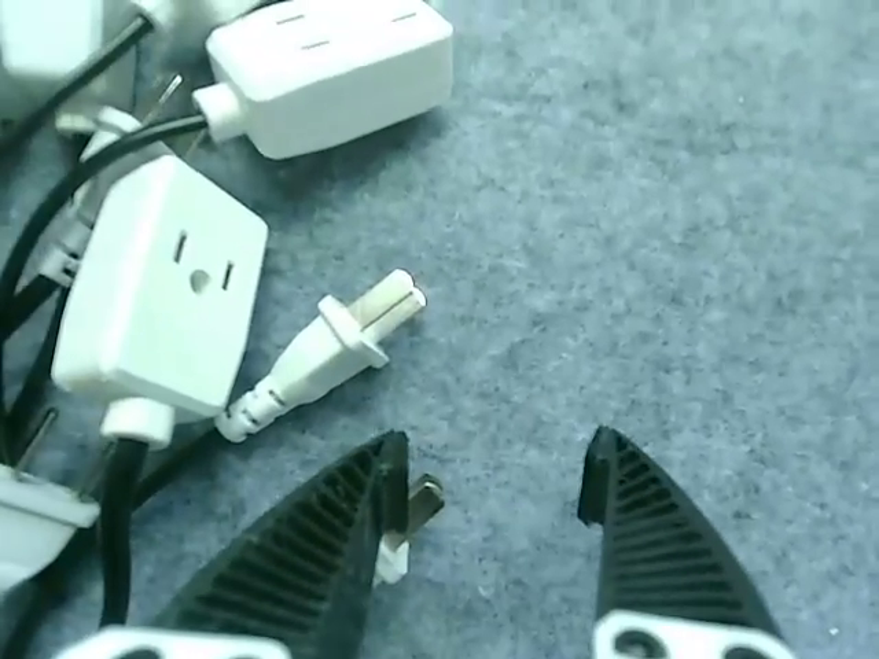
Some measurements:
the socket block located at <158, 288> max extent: 4.6 cm
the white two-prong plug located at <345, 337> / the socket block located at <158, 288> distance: 3.6 cm
